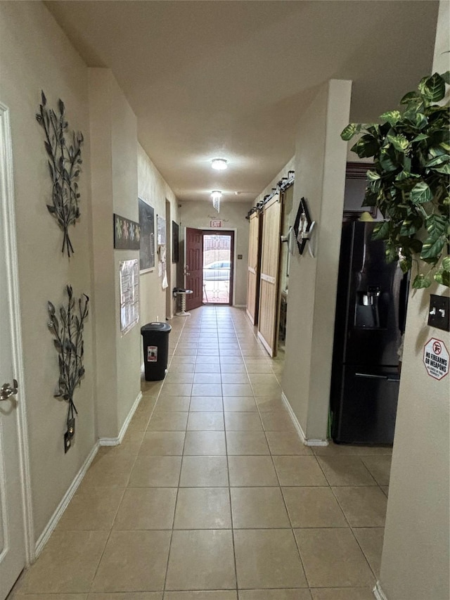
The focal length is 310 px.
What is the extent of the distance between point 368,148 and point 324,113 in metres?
1.26

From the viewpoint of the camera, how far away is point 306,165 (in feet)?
8.32

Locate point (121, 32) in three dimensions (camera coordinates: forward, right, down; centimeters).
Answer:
(167, -55, -144)

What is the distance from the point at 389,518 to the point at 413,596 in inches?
9.3

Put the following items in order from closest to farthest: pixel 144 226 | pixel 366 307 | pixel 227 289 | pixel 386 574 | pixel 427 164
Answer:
pixel 427 164 < pixel 386 574 < pixel 366 307 < pixel 144 226 < pixel 227 289

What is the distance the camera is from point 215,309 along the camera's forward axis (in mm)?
7805

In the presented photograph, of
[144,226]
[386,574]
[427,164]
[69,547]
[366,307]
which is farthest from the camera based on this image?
[144,226]

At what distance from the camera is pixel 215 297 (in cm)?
887

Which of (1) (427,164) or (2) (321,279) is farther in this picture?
(2) (321,279)

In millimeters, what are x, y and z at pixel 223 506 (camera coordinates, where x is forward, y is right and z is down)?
(1812, -6, 1203)

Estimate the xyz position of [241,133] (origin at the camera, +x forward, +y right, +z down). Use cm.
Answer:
(302, 16, -161)

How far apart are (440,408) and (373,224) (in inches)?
55.9

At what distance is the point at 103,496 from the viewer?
1.87 m

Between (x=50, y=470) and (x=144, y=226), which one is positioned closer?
(x=50, y=470)

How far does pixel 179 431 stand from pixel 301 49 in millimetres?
2746

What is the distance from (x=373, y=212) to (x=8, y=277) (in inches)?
105

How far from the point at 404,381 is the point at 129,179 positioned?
235 cm

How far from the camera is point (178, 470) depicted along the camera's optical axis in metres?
2.10

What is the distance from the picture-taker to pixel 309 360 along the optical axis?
7.77 ft

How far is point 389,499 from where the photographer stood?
1.31m

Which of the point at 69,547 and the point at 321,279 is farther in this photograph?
the point at 321,279

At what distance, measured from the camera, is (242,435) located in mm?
2518

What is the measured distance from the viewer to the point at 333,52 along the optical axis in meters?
1.79
